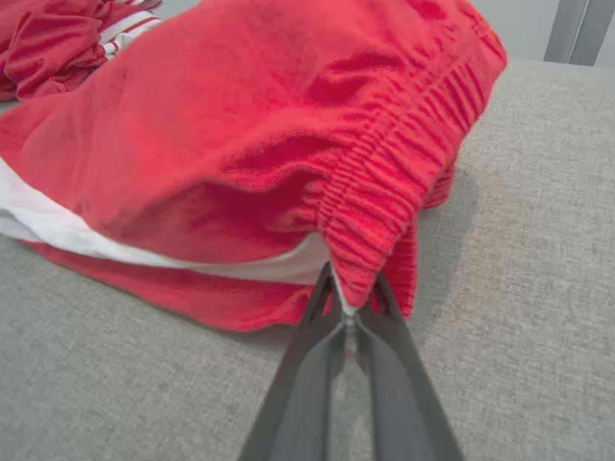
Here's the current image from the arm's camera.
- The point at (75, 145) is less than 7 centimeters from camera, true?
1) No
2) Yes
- 1)
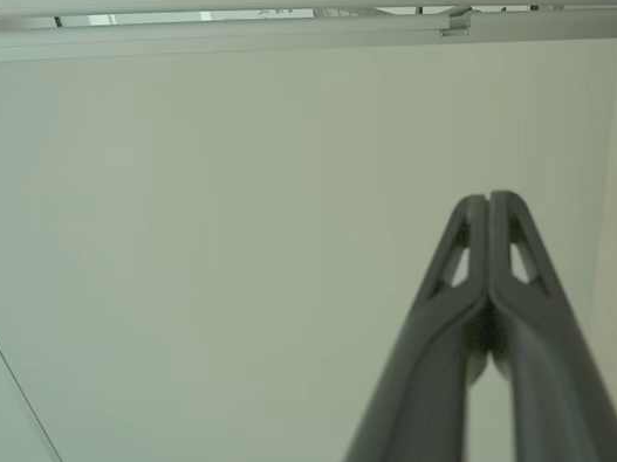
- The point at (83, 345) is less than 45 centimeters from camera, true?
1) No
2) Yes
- 1)
